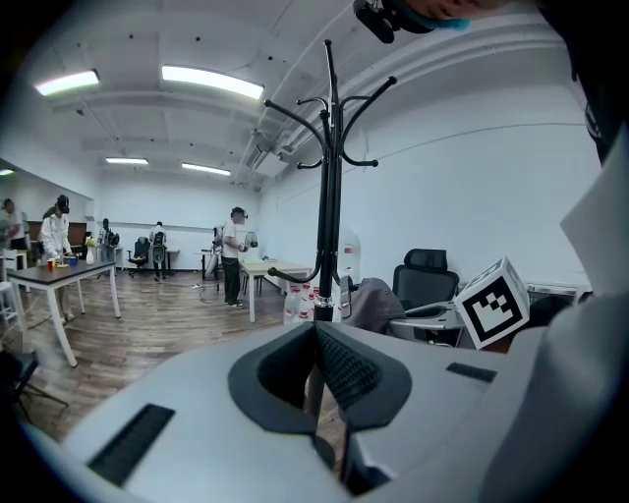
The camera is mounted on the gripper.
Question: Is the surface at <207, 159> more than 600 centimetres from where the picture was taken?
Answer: no

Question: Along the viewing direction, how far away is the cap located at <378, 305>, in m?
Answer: Its depth is about 0.231 metres.

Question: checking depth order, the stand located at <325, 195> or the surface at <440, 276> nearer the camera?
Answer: Looks like the stand located at <325, 195>.

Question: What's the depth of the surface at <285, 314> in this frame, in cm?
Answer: About 201.4 centimetres from the camera.

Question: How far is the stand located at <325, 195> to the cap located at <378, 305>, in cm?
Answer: Approximately 26.5 centimetres.

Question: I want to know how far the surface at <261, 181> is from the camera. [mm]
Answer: 4986 millimetres.

